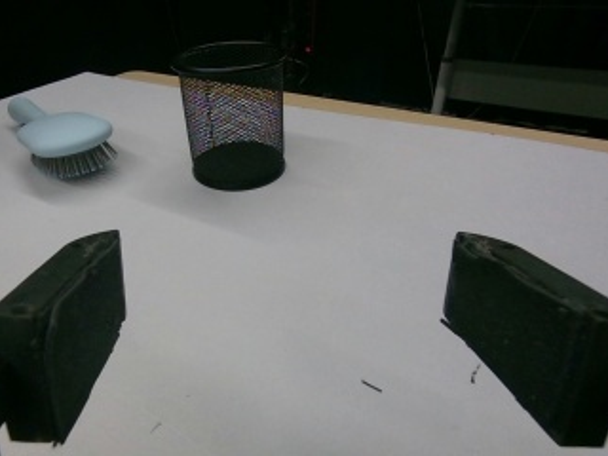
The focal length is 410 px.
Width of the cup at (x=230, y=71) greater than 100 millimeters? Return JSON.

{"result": false}

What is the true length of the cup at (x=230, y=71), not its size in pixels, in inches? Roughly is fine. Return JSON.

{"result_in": 5}

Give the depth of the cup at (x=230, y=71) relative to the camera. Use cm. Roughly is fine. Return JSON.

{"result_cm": 28}

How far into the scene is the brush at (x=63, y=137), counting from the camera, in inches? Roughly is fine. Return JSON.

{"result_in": 14}

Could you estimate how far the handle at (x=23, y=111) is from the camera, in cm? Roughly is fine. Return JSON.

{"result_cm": 46}

